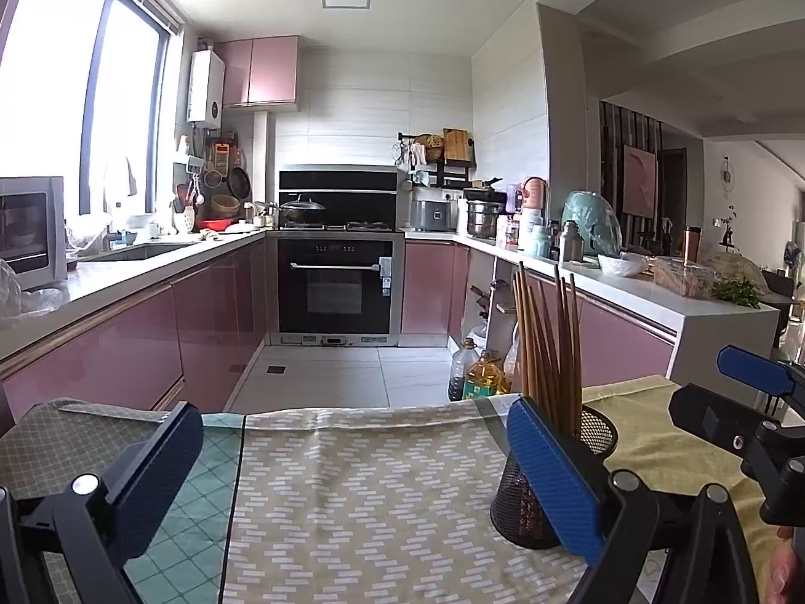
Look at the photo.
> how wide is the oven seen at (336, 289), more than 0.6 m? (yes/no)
Yes.
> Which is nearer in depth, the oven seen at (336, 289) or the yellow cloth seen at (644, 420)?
The yellow cloth.
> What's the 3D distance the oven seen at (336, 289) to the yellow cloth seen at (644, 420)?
86.1 in.
